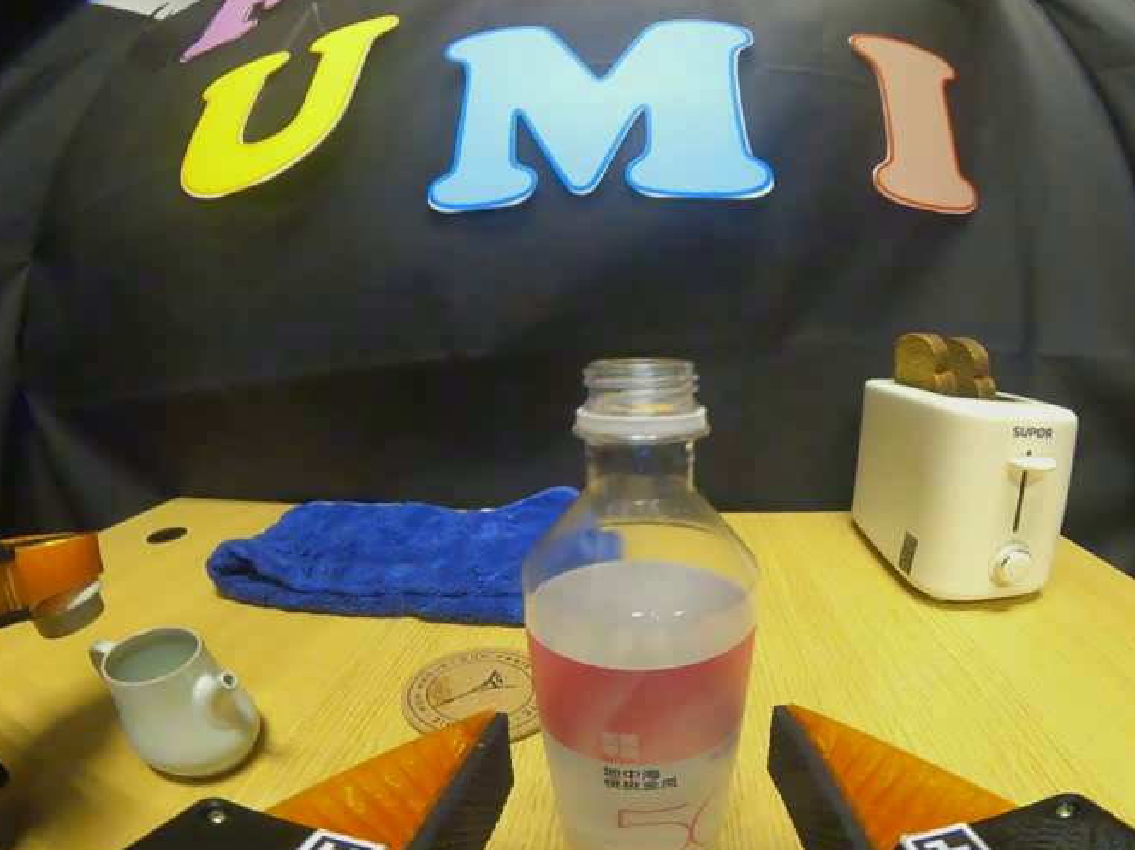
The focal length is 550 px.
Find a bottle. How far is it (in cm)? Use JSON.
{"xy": [642, 572], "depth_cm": 10.9}
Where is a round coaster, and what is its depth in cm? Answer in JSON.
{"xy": [475, 683], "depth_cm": 25.6}
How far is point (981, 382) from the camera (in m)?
0.33
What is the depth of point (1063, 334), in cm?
47.4
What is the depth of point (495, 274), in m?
0.49
